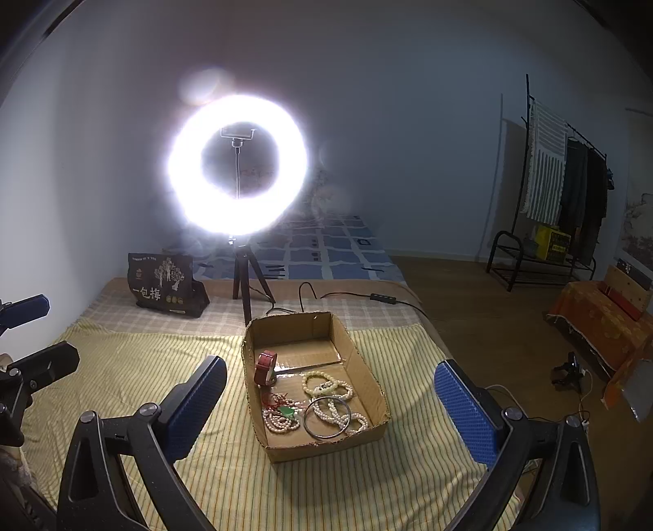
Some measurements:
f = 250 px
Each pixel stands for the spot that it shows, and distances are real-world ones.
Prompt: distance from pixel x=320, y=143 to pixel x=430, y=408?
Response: Somewhere around 167.3cm.

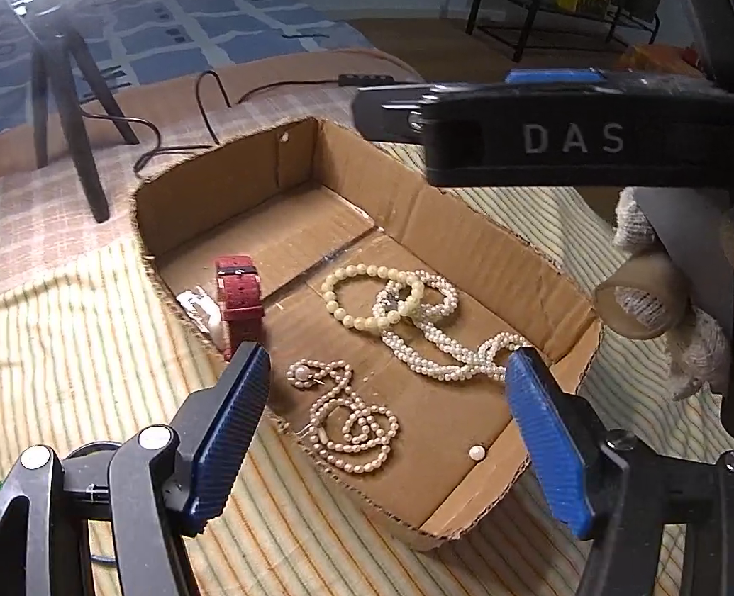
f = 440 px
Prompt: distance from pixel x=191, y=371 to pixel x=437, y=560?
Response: Somewhere around 17.4cm.

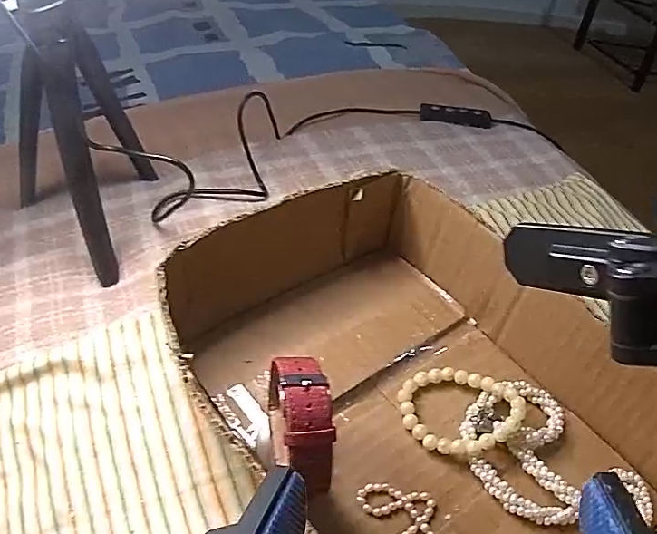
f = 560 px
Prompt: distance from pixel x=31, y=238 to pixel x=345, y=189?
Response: Somewhere around 23.6cm.

